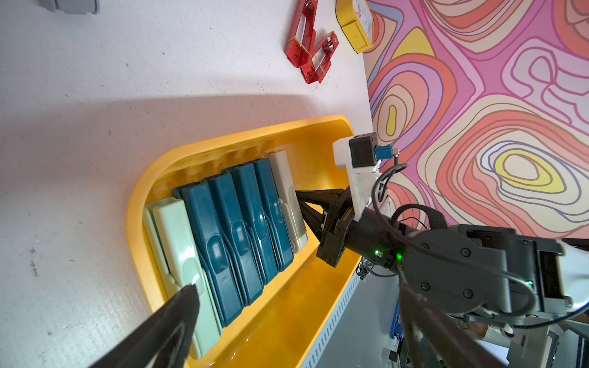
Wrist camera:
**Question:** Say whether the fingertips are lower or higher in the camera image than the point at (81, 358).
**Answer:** Higher.

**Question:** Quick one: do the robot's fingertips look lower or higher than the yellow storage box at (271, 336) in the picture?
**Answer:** Higher.

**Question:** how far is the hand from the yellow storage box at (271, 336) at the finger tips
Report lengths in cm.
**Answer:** 20.7 cm.

